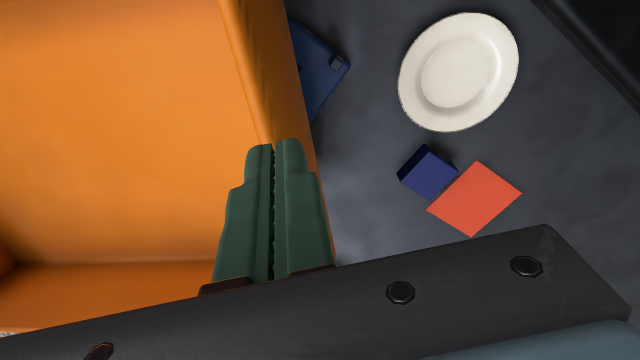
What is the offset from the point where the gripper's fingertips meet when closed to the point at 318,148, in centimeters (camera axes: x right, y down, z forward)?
(1.5, -2.5, 22.5)

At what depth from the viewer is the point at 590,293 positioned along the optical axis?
5.3cm

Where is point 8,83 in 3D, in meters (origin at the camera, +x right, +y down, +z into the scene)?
(-0.245, -0.076, 0.287)

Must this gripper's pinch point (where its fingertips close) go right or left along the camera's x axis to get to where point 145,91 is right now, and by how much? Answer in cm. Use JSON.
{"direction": "left", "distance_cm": 11.5}

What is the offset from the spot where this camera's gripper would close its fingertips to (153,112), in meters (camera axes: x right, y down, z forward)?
(-0.113, -0.045, 0.133)

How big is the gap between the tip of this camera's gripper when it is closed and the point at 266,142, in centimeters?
4.0

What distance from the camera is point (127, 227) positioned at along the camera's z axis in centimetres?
36.5

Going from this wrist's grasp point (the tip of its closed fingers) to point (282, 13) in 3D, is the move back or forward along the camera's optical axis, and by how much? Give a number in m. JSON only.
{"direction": "forward", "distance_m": 0.072}

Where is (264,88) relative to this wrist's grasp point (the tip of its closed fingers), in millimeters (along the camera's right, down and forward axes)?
(-11, -38, 30)

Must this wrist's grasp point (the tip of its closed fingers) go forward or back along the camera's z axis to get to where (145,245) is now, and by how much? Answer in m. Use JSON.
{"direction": "forward", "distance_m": 0.225}

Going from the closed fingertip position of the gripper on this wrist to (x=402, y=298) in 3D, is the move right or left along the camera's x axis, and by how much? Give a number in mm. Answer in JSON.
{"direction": "right", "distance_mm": 30}

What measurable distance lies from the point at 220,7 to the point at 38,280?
1.302ft

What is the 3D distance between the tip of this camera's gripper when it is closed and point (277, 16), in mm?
107

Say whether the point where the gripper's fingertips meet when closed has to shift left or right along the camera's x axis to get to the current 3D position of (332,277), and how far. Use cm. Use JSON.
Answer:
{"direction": "right", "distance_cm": 1.9}

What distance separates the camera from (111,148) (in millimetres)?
310

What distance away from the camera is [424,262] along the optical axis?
63mm

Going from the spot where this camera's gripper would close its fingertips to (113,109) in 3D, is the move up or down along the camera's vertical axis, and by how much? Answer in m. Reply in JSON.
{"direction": "up", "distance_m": 0.048}

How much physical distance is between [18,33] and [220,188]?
0.18 metres

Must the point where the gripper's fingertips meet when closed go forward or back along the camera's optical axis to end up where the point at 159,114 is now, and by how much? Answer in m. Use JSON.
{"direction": "forward", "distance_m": 0.133}

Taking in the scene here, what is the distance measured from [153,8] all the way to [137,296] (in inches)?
10.10
